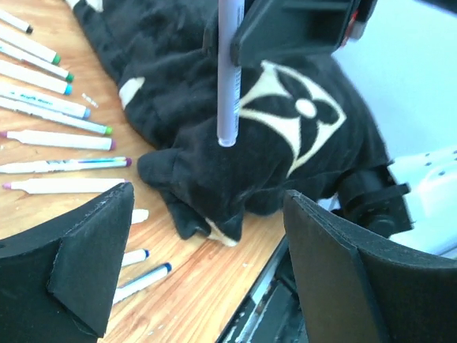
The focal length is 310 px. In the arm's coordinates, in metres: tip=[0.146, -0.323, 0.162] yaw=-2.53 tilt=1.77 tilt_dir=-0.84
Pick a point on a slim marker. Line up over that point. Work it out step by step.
Slim marker: pixel (17, 106)
Spot straight below the gripper: (96, 319)
Error right in the image ≈ -0.143 m
Error up in the image ≈ 0.167 m
Image right, in the arm's axes = (cos(yaw), sin(yaw)) = (cos(-2.53), sin(-2.53)) = (-0.819, -0.574)
Image up, in the arm's axes = (-sin(yaw), cos(yaw)) = (0.574, -0.819)
Move = error right × image right + error up × image up = -0.143 × (-0.819, -0.574) + 0.167 × (0.574, -0.819) = (0.213, -0.055) m
Goal = tip + move = (0.146, -0.323) + (0.213, -0.055) = (0.359, -0.378) m
Length of the move = √(0.213² + (-0.055)²) = 0.220 m
Lined up to begin with (within 0.02 m)? 0.220 ≥ 0.02, so no
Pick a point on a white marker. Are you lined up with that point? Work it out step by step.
White marker: pixel (7, 90)
Spot straight below the gripper: (96, 319)
Error right in the image ≈ -0.160 m
Error up in the image ≈ 0.179 m
Image right, in the arm's axes = (cos(yaw), sin(yaw)) = (cos(-2.53), sin(-2.53)) = (-0.819, -0.574)
Image up, in the arm's axes = (-sin(yaw), cos(yaw)) = (0.574, -0.819)
Move = error right × image right + error up × image up = -0.160 × (-0.819, -0.574) + 0.179 × (0.574, -0.819) = (0.234, -0.055) m
Goal = tip + move = (0.146, -0.323) + (0.234, -0.055) = (0.380, -0.378) m
Length of the move = √(0.234² + (-0.055)²) = 0.240 m
Lined up (within 0.02 m)? 0.240 ≥ 0.02, so no
